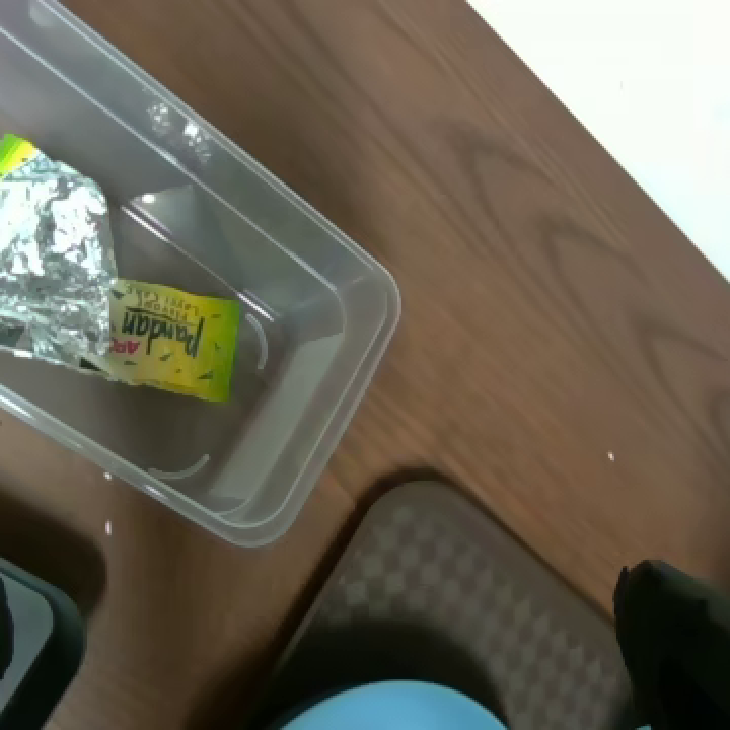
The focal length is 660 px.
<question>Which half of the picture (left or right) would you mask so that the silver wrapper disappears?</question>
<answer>left</answer>
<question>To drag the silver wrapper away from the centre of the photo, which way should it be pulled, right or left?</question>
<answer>left</answer>
